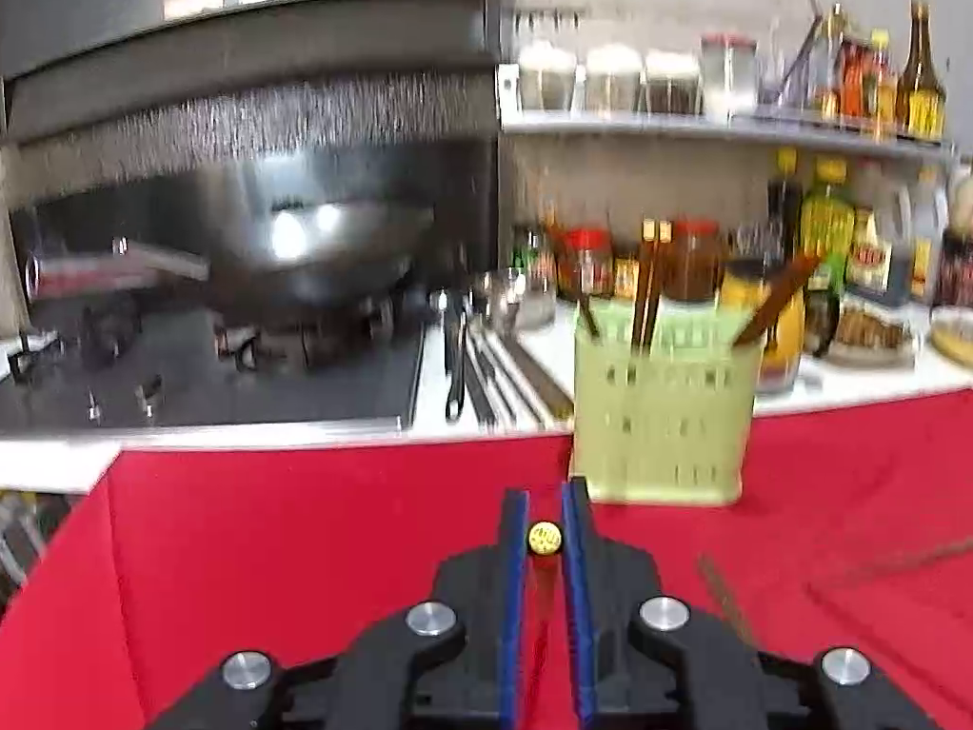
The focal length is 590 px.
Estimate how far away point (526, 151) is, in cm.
86.4
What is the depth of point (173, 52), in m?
0.682
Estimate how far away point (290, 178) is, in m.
0.827
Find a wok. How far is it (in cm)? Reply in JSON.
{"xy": [240, 278], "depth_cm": 52.9}
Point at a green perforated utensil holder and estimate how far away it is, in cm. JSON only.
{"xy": [663, 420], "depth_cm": 42.4}
